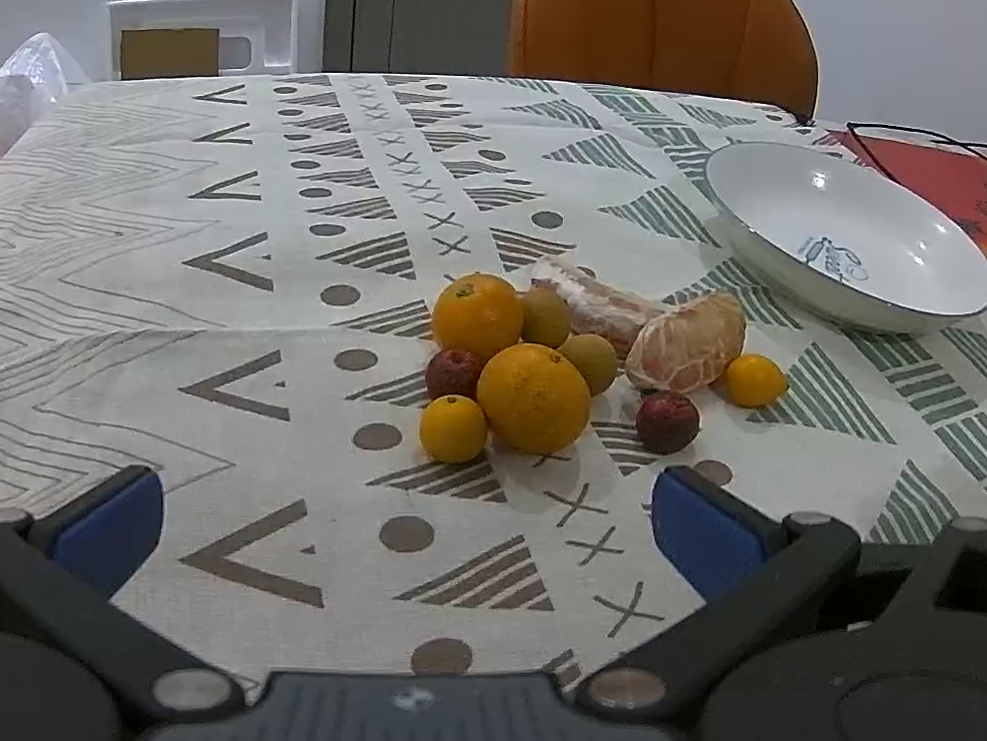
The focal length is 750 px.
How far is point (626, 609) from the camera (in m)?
0.219
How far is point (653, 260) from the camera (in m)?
0.400
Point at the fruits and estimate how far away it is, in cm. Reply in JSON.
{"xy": [548, 357], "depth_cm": 26.8}
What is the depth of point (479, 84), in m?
0.618
